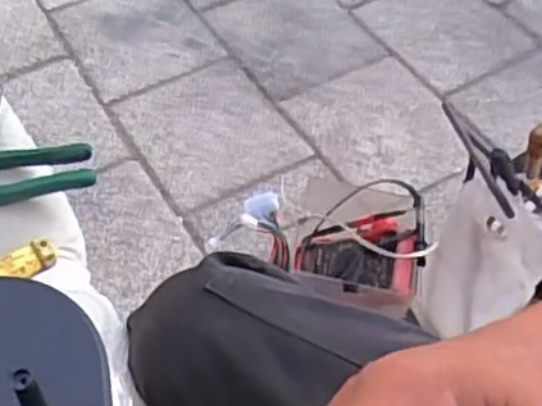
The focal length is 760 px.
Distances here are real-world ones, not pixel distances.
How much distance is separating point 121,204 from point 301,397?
681 millimetres

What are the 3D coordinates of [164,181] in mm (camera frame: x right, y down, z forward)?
(-161, -33, 1139)

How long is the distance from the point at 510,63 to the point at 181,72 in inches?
22.06

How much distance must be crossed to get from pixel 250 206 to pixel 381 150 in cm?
38.7

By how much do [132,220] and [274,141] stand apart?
26.1cm

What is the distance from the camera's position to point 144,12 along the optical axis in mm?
1322

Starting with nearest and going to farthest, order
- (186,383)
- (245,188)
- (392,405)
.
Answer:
(392,405)
(186,383)
(245,188)

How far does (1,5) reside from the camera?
4.132 ft

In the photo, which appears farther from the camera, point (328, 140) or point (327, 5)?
point (327, 5)

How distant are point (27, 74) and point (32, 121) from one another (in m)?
0.10

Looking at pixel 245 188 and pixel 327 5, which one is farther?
pixel 327 5

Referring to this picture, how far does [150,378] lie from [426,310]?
0.59 meters

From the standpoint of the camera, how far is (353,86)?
1.30 m

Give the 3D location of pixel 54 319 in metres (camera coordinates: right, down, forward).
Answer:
(-0.114, 0.062, 0.394)

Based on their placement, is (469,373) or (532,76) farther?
(532,76)

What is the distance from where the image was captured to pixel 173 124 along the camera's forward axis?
3.904 ft

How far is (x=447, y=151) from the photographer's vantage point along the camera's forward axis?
1243 mm

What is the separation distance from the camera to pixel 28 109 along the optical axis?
1.16m

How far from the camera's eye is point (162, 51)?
127.2 centimetres

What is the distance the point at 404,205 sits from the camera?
94.9 centimetres

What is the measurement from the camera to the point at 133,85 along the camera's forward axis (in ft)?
4.04

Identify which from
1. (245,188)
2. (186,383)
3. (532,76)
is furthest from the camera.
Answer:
(532,76)

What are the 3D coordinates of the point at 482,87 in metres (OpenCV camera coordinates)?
(0.343, -0.195, 1.340)
